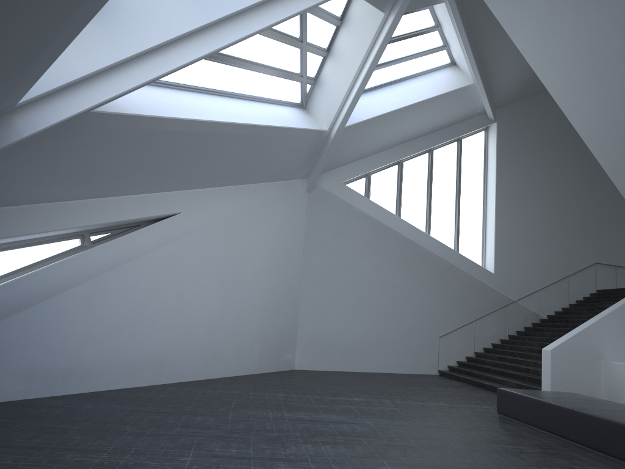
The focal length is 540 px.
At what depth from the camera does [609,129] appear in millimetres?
12480

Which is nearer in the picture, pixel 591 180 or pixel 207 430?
pixel 207 430

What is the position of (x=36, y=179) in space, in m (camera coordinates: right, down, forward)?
(-4.34, -0.86, 8.53)

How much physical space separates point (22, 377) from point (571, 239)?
20043 mm

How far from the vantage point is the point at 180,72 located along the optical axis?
10859mm

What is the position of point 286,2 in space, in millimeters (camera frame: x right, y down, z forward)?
(-455, -4059, 9486)

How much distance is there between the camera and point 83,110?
7.60 m

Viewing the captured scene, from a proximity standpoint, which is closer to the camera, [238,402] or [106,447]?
[106,447]

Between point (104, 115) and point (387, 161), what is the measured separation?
1178cm

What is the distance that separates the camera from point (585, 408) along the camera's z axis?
769 cm

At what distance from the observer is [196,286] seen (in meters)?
12.2

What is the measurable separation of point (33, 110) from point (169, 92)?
3712mm

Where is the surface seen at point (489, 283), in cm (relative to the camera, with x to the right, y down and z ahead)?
(649, 178, 1983)

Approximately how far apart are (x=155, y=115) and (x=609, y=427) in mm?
8352

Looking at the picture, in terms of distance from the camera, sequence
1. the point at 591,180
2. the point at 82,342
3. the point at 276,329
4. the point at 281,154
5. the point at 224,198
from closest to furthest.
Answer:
1. the point at 82,342
2. the point at 224,198
3. the point at 281,154
4. the point at 276,329
5. the point at 591,180

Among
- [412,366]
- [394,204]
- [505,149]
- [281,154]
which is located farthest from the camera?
[505,149]

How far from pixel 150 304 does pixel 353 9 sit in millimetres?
8595

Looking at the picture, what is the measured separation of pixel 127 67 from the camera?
7.97m

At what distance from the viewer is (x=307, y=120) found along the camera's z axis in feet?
49.8

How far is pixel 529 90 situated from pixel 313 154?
33.9 ft

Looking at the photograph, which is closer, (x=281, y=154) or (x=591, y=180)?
(x=281, y=154)

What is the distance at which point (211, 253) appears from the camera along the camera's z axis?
41.7 feet

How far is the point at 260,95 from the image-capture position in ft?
45.1
